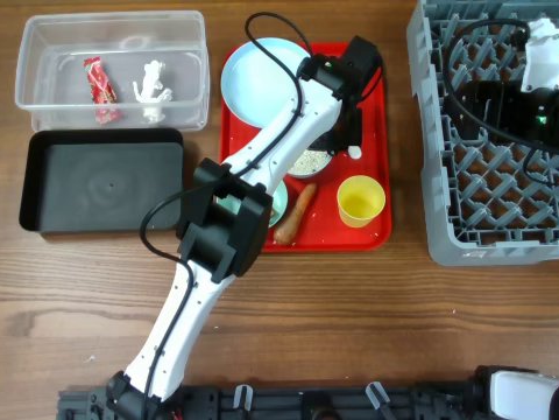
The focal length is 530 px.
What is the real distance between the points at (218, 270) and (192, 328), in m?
0.096
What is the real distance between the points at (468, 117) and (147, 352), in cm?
47.9
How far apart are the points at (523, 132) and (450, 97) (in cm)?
10.2
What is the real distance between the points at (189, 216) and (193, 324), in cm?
14.1
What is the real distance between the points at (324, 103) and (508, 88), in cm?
20.8
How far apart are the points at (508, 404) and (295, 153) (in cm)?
39.3
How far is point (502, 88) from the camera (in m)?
0.577
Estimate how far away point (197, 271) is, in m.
0.620
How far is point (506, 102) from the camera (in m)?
0.584
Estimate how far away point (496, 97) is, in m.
0.584
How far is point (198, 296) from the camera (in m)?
0.628
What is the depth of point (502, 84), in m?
0.583
